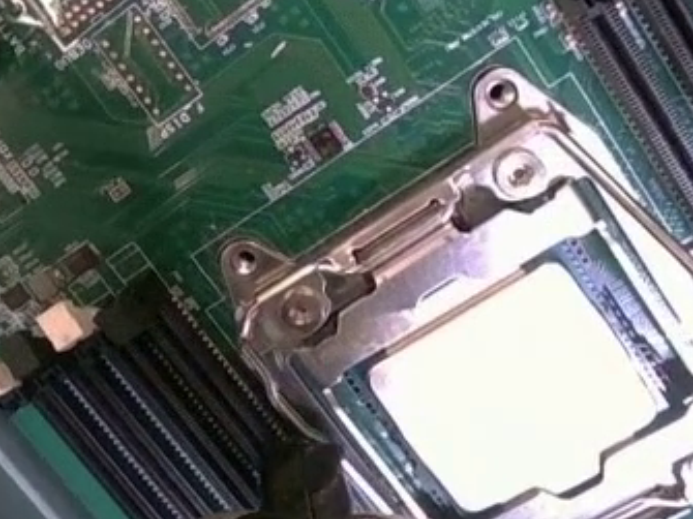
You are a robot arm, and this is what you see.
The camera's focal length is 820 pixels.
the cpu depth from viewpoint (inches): 6
